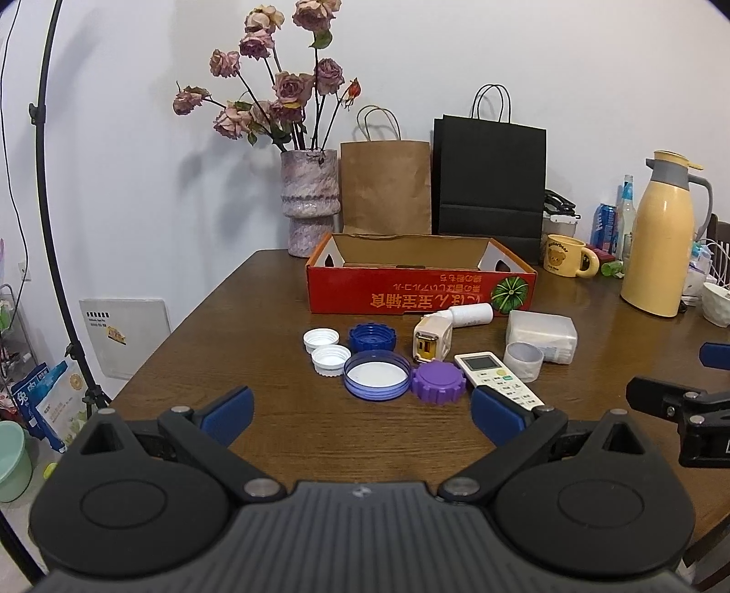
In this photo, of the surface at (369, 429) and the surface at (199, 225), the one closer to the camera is the surface at (369, 429).
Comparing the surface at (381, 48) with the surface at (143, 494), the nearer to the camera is the surface at (143, 494).
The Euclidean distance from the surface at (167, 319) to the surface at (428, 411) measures 37 in.
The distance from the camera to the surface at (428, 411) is 12 in.
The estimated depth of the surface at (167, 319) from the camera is 38 in.
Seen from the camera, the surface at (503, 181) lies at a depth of 27 in.
